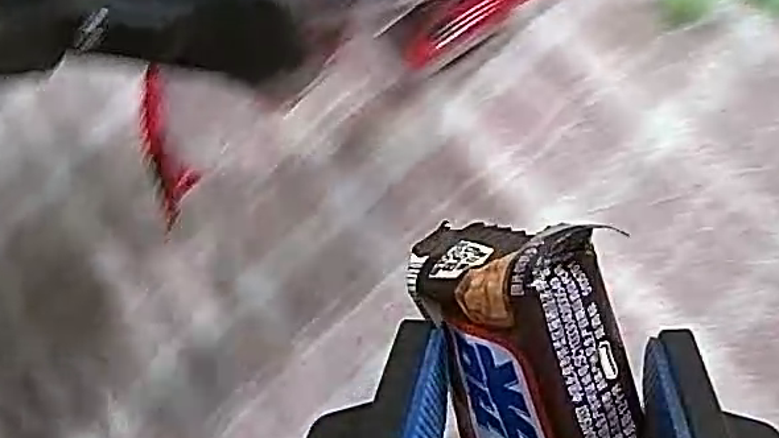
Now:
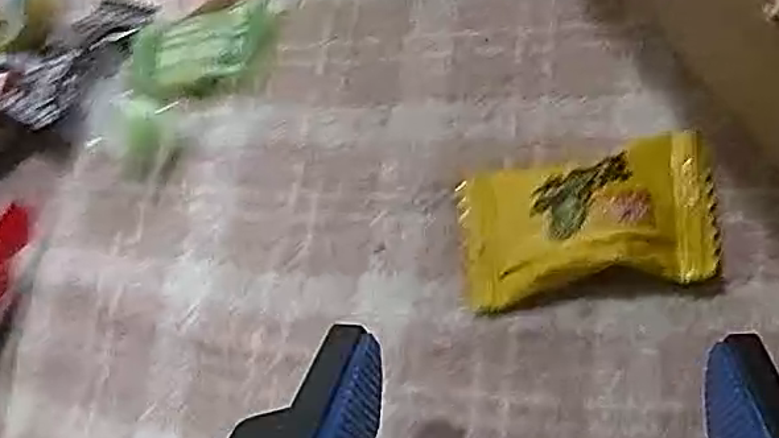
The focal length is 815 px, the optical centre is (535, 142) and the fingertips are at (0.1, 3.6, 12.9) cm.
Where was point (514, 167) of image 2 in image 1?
out of view
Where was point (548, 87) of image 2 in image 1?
out of view
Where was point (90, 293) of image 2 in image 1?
[575, 78]
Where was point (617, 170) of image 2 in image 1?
out of view
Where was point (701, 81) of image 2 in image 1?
out of view
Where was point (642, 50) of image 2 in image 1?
out of view
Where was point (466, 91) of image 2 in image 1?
out of view
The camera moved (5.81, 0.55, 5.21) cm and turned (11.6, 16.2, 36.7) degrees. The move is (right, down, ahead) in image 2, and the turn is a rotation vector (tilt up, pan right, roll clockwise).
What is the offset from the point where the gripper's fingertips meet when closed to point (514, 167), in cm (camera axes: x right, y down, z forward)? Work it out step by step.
Same point in image 1: out of view, so can't triangulate
Depth by eye ≈ 15.9 cm
Right of the camera = (x - centre x) * depth / focal length = (514 - 535) * 15.9 / 815 = -0.4 cm
Down from the camera = (y - centre y) * depth / focal length = (167 - 142) * 15.9 / 815 = 0.5 cm
Offset = (right, down, depth) - fingertips = (-0.4, 0.5, 15.9) - (0.1, 3.6, 12.9) = (-0.5, -3.1, 3.0) cm
Between the fingers? no
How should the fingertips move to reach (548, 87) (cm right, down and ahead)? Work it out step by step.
Same point in image 1: out of view, so can't triangulate
Depth by eye ≈ 16.5 cm
Right of the camera = (x - centre x) * depth / focal length = (548 - 535) * 16.5 / 815 = 0.3 cm
Down from the camera = (y - centre y) * depth / focal length = (87 - 142) * 16.5 / 815 = -1.1 cm
Offset = (right, down, depth) - fingertips = (0.3, -1.1, 16.5) - (0.1, 3.6, 12.9) = (0.2, -4.7, 3.6) cm
Between the fingers? no
